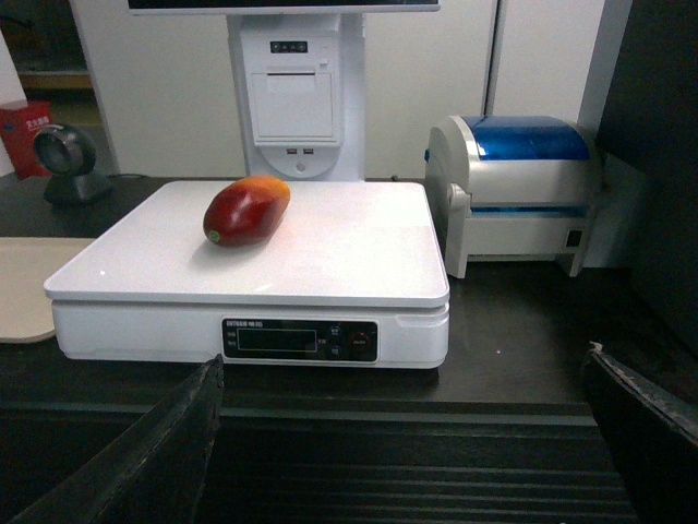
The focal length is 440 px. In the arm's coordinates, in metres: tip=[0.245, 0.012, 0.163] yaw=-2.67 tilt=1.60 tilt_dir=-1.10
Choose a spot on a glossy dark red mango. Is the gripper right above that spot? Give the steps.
Glossy dark red mango: pixel (245, 211)
Spot straight below the gripper: below the image
Gap right in the image ~ -0.116 m
Gap up in the image ~ 0.306 m
Image right, in the arm's axes = (cos(yaw), sin(yaw)) = (cos(-2.67), sin(-2.67)) = (-0.891, -0.454)
Image up, in the arm's axes = (-sin(yaw), cos(yaw)) = (0.454, -0.891)
Move = gap right * image right + gap up * image up = -0.116 * (-0.891, -0.454) + 0.306 * (0.454, -0.891) = (0.242, -0.220) m
New position = tip + move = (0.245, 0.012) + (0.242, -0.220) = (0.487, -0.208) m
Distance to move = sqrt(0.242**2 + (-0.220)**2) = 0.327 m
Lined up (within 0.02 m)? 0.327 >= 0.02, so no
